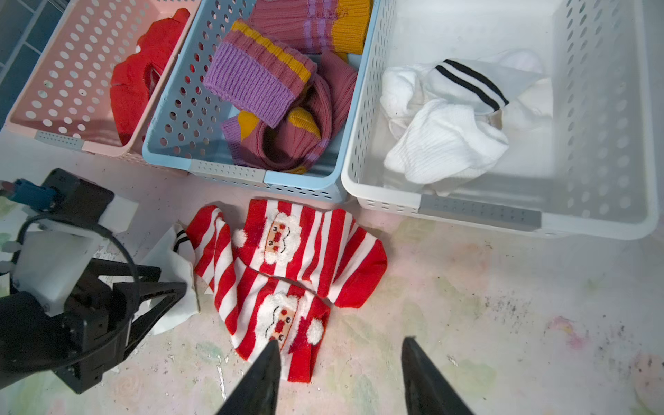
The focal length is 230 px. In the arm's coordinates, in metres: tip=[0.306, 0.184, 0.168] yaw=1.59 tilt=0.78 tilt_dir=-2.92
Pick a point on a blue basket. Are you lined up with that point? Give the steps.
Blue basket: at (185, 141)
Spot straight below the gripper: (364, 314)
Error right in the image ~ -0.205 m
Error up in the image ~ 0.178 m
Image right, in the arm's axes = (cos(yaw), sin(yaw)) = (cos(1.59), sin(1.59)) = (-0.019, 1.000)
Image up, in the arm's axes = (-sin(yaw), cos(yaw)) = (-1.000, -0.019)
Move = error right * image right + error up * image up = -0.205 * (-0.019, 1.000) + 0.178 * (-1.000, -0.019) = (-0.174, -0.208) m
Target = tip + move = (0.306, 0.184) + (-0.174, -0.208) = (0.132, -0.024) m
Length of the move = sqrt((-0.174)**2 + (-0.208)**2) = 0.271 m
Lined up (within 0.02 m)? 0.271 >= 0.02, so no
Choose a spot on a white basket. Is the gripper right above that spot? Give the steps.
White basket: at (575, 183)
Spot straight below the gripper: (364, 314)
Error right in the image ~ 0.199 m
Error up in the image ~ 0.112 m
Image right, in the arm's axes = (cos(yaw), sin(yaw)) = (cos(1.59), sin(1.59)) = (-0.019, 1.000)
Image up, in the arm's axes = (-sin(yaw), cos(yaw)) = (-1.000, -0.019)
Move = error right * image right + error up * image up = 0.199 * (-0.019, 1.000) + 0.112 * (-1.000, -0.019) = (-0.116, 0.197) m
Target = tip + move = (0.306, 0.184) + (-0.116, 0.197) = (0.190, 0.381) m
Length of the move = sqrt((-0.116)**2 + 0.197**2) = 0.229 m
Lined up (within 0.02 m)? 0.229 >= 0.02, so no
